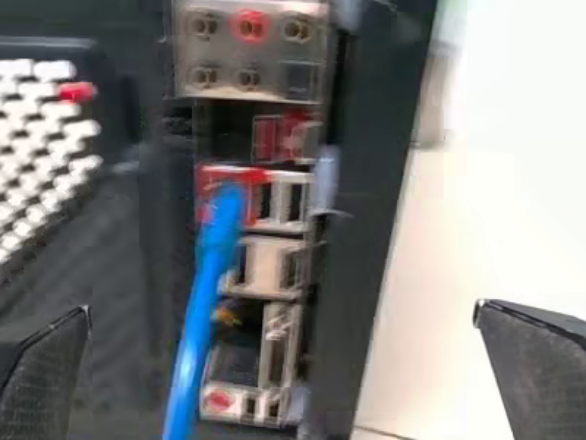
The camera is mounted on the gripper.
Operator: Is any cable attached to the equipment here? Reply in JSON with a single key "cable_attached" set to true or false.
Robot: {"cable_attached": true}
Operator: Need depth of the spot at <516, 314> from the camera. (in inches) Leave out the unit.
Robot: 3.8
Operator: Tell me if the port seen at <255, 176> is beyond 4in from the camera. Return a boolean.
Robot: true
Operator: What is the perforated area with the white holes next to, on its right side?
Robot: The column of ports
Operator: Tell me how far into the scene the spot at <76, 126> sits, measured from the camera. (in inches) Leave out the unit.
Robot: 6.2
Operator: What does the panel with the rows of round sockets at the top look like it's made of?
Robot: It looks like it's made of silvery metal.
